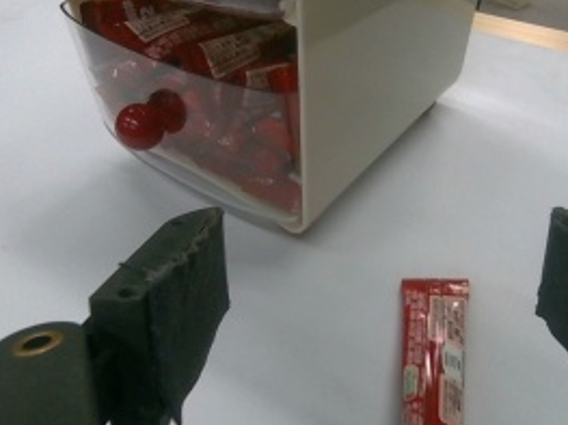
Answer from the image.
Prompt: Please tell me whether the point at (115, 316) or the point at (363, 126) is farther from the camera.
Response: The point at (363, 126)

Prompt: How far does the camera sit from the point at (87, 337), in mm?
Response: Around 69mm

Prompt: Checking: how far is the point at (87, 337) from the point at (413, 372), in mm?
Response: Around 114mm

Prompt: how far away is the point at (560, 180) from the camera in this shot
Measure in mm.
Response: Around 231mm

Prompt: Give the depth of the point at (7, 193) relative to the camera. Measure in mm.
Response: Around 243mm

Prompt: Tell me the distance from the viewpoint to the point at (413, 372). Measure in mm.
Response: Around 152mm

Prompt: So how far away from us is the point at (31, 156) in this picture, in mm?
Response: Around 264mm

